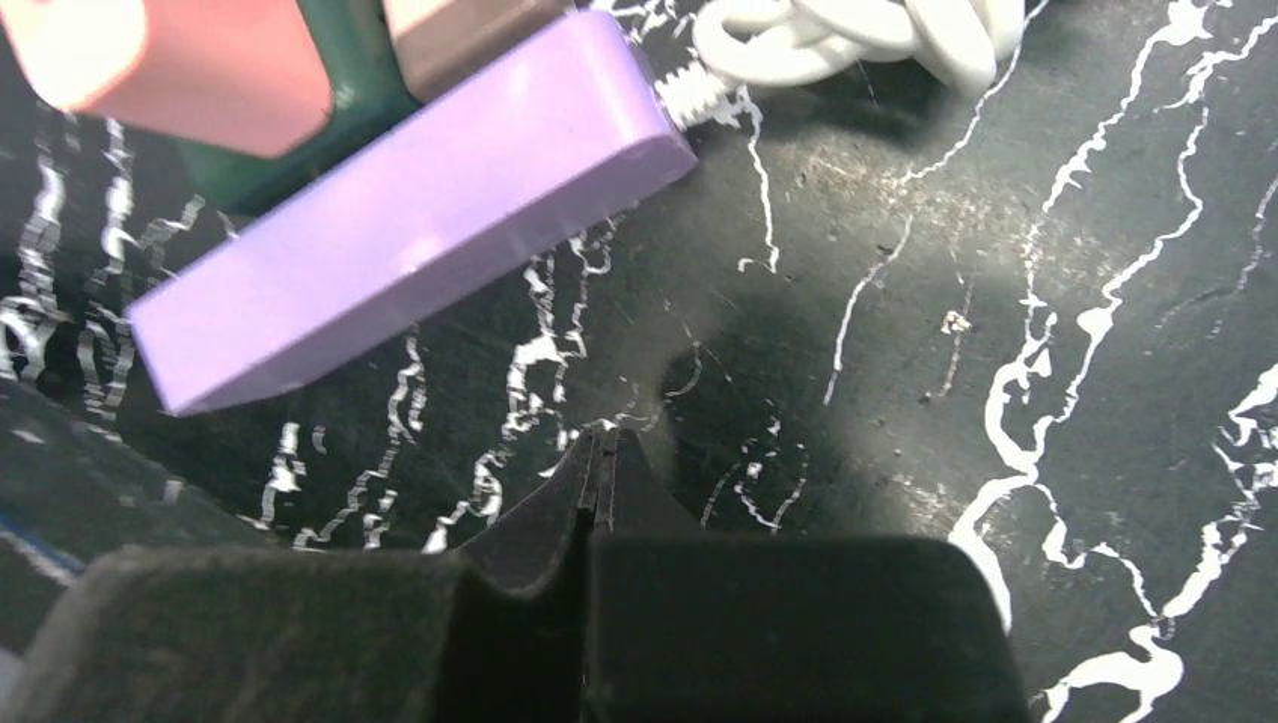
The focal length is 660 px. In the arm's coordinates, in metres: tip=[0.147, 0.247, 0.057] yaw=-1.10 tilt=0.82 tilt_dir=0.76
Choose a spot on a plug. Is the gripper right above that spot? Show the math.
Plug: at (547, 143)
Where the gripper would land: (656, 413)
Offset right in the image ≈ -0.010 m
Offset up in the image ≈ 0.066 m
Image right, in the arm's axes = (cos(yaw), sin(yaw)) = (cos(-1.10), sin(-1.10)) = (0.454, -0.891)
Image up, in the arm's axes = (-sin(yaw), cos(yaw)) = (0.891, 0.454)
Move = offset right × image right + offset up × image up = -0.010 × (0.454, -0.891) + 0.066 × (0.891, 0.454) = (0.054, 0.039) m
New position = tip + move = (0.147, 0.247) + (0.054, 0.039) = (0.201, 0.286) m
Distance to move = √(0.054² + 0.039²) = 0.067 m
Lined up (within 0.02 m)? 0.067 ≥ 0.02, so no
